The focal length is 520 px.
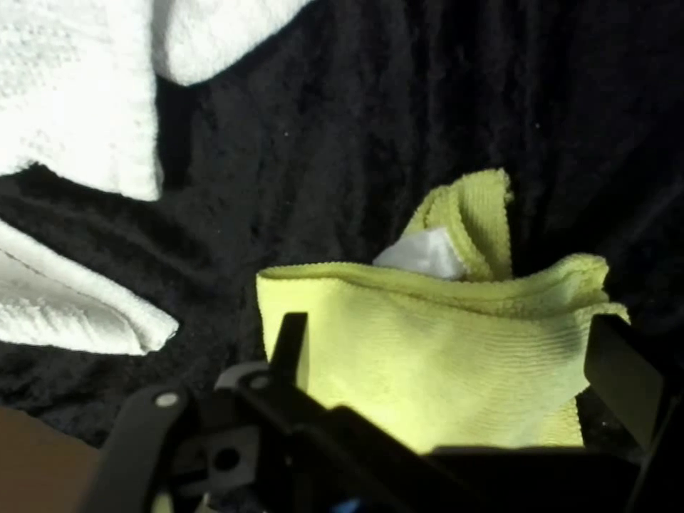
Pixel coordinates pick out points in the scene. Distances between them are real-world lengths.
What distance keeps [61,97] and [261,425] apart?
14.7 centimetres

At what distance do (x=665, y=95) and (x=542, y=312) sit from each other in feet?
0.26

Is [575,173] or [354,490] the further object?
[575,173]

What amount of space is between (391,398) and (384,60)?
0.380ft

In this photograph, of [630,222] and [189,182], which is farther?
[189,182]

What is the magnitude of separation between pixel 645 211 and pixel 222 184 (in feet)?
0.51

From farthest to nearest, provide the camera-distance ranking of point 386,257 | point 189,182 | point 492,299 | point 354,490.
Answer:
point 189,182 > point 386,257 > point 492,299 > point 354,490

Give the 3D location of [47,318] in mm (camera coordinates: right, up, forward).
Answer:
(-120, -25, 215)

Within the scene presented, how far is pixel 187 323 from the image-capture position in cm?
24.4

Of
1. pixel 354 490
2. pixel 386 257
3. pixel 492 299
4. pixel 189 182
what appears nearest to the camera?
pixel 354 490

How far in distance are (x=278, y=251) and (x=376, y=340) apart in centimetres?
6.3

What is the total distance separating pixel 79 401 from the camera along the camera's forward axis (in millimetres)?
282

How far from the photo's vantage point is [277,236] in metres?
0.21

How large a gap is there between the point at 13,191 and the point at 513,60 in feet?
0.68

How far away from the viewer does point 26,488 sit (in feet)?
2.04

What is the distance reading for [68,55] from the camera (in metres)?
0.18

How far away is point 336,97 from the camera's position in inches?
7.31

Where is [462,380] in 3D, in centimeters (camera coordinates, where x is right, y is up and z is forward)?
(3.9, -4.0, 17.0)

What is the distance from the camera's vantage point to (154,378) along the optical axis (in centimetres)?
26.4

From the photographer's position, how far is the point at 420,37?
0.564 ft

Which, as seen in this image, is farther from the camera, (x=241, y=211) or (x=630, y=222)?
(x=241, y=211)

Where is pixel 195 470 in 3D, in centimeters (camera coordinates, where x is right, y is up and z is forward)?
(-3.1, -4.5, 11.0)

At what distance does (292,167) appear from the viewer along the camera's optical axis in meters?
0.20
